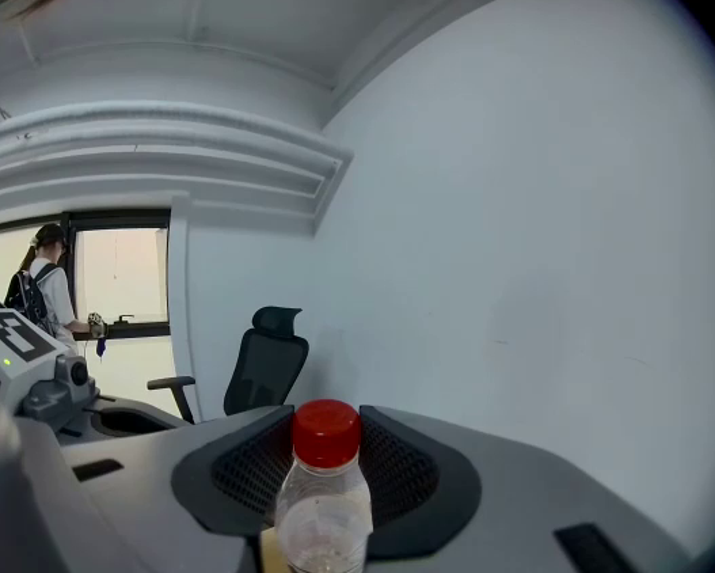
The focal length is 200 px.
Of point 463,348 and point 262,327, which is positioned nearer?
point 463,348

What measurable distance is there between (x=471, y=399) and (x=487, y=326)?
28.4 centimetres

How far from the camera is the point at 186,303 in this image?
103.0 cm

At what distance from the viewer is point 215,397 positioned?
1.113 metres

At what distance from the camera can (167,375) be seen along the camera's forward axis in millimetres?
1057

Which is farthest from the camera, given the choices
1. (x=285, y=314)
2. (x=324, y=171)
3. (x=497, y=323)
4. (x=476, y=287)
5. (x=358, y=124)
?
(x=324, y=171)

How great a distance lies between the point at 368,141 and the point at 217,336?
5.108 feet

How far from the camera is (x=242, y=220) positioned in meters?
1.261

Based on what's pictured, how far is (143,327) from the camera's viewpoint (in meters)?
0.973

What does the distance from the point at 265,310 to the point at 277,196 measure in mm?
885

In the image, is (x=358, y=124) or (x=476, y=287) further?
(x=358, y=124)

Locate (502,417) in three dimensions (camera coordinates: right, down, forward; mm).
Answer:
(526, 439, 577)

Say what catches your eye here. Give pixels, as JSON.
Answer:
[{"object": "clear plastic bottle", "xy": [324, 537]}]

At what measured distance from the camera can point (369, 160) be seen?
1.117 meters

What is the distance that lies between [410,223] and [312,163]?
849mm

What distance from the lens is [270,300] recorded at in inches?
54.94

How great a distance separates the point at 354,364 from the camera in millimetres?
1195

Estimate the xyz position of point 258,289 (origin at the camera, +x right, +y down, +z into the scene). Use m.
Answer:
(-0.693, 0.017, 1.339)
